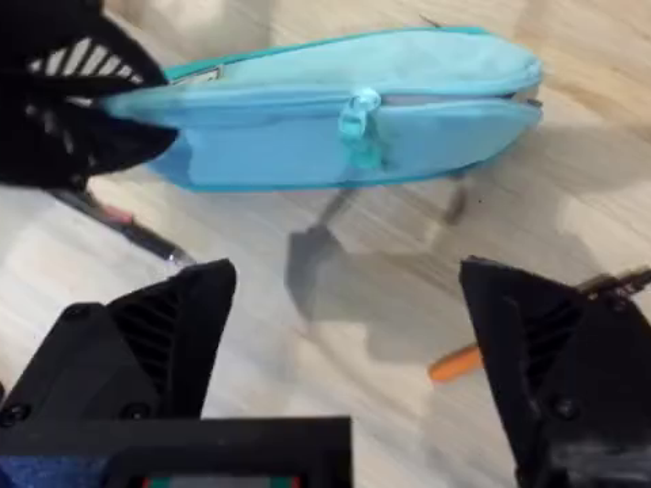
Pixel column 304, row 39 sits 306 millimeters from the camera.
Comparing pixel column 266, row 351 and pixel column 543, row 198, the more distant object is pixel column 266, row 351.
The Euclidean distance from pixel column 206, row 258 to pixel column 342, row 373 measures 121 millimeters.
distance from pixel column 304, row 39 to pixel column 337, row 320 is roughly 181 millimeters
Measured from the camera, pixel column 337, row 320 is 331 millimeters away.
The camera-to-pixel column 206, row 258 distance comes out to 343 millimeters.
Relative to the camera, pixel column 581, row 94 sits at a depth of 278 millimeters.
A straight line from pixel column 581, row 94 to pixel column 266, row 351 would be 256 millimeters long.
